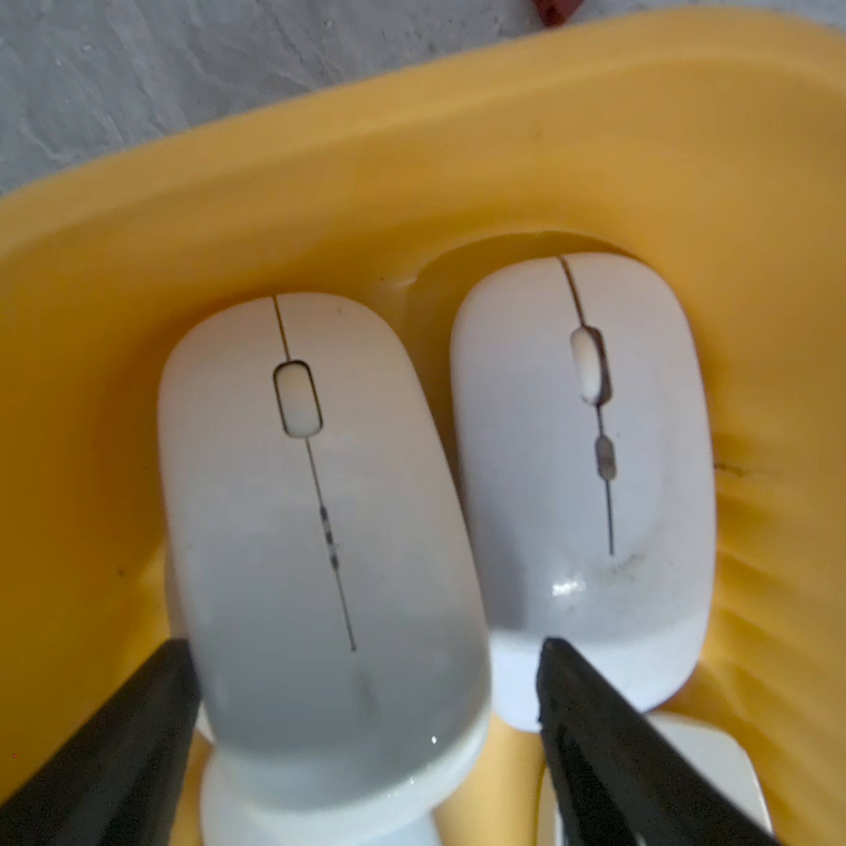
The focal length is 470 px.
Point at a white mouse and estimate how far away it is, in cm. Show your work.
Position in the image: (333, 615)
Endpoints: (178, 599), (466, 534)
Size in the image = sqrt((466 - 178)^2 + (599 - 534)^2) = 295 px
Physical size ≈ 5.4 cm
Distance = focal length * physical size / size in the image = 470 * 5.4 / 295 = 8.6 cm
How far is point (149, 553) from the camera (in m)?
0.124
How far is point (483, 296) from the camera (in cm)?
10.4
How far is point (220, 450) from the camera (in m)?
0.090
